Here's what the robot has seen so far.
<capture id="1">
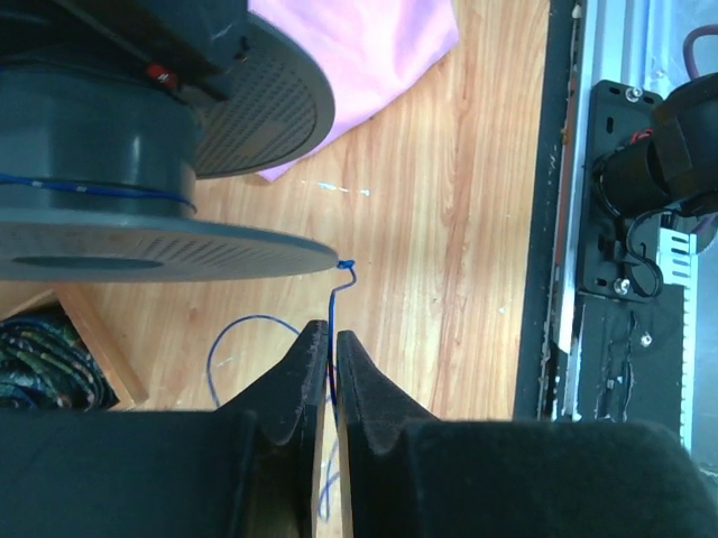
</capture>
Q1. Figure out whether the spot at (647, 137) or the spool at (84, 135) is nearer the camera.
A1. the spool at (84, 135)

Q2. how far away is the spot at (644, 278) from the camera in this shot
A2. about 42.7 cm

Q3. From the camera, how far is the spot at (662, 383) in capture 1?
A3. about 42.5 cm

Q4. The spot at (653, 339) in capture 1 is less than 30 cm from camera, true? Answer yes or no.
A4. no

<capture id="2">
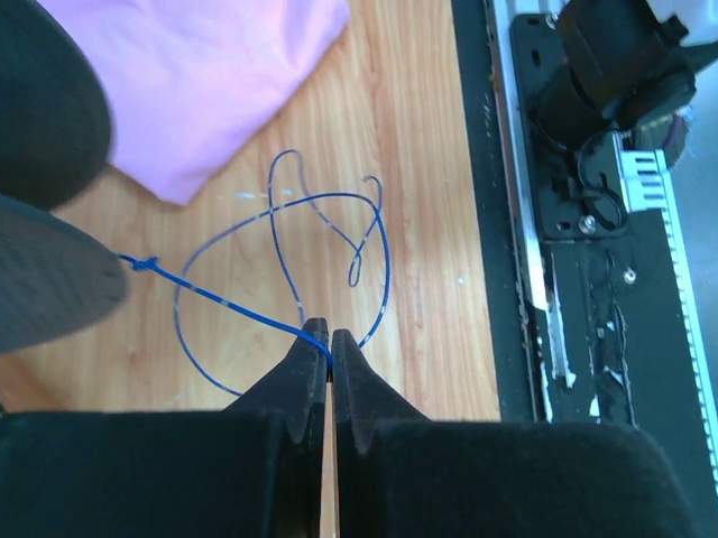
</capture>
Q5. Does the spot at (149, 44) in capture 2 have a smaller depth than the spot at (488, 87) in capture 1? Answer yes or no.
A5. yes

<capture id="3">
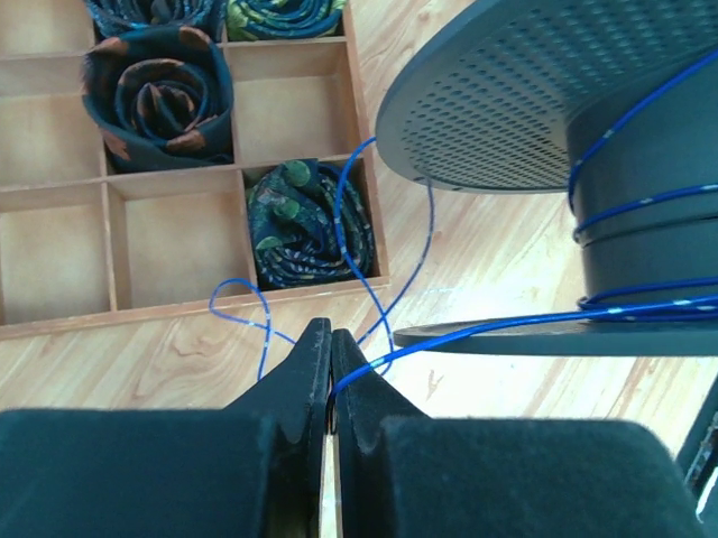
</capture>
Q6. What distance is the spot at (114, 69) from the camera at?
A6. about 28.4 cm

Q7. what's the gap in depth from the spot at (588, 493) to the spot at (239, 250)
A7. about 31.4 cm

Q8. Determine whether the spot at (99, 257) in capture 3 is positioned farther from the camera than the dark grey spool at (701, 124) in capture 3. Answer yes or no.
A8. yes

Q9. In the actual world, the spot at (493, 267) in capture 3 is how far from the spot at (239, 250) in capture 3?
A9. about 19.6 cm

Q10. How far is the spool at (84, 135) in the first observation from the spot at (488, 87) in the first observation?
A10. about 37.1 cm

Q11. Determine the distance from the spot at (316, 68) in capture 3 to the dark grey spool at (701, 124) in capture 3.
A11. about 29.1 cm

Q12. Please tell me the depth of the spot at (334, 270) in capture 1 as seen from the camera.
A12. about 38.1 cm

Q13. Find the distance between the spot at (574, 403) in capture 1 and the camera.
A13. about 40.8 cm

